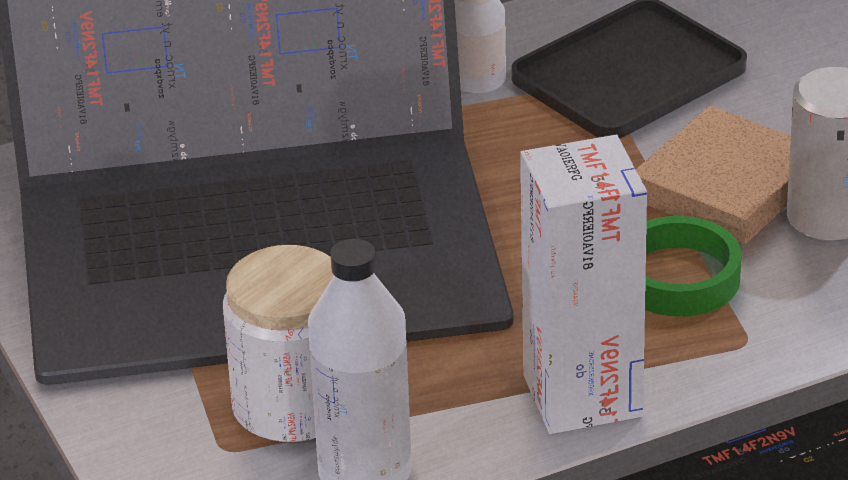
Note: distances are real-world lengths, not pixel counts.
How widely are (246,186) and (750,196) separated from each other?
39.5 centimetres

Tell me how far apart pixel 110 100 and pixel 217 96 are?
0.275 feet

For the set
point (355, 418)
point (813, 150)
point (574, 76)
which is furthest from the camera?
point (574, 76)

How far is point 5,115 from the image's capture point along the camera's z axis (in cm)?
268.4

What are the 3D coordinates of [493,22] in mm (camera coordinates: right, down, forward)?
(57, -177, 2442)

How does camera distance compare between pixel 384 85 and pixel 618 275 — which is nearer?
pixel 618 275

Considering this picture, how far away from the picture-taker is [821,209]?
228.2cm

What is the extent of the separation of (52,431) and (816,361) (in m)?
0.56

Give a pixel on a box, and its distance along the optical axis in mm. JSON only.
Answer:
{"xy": [721, 173], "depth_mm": 2334}

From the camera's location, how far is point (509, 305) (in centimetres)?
223.2

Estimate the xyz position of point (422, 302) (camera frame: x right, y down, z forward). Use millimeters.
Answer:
(-1, 47, 2238)

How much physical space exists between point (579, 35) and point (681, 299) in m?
0.38

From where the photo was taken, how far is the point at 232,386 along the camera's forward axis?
83.94 inches

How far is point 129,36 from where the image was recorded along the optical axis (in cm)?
233.6

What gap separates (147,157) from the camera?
2375 millimetres

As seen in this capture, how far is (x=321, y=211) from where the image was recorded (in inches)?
91.79

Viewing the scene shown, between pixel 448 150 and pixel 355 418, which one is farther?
pixel 448 150

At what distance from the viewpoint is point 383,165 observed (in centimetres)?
237.7
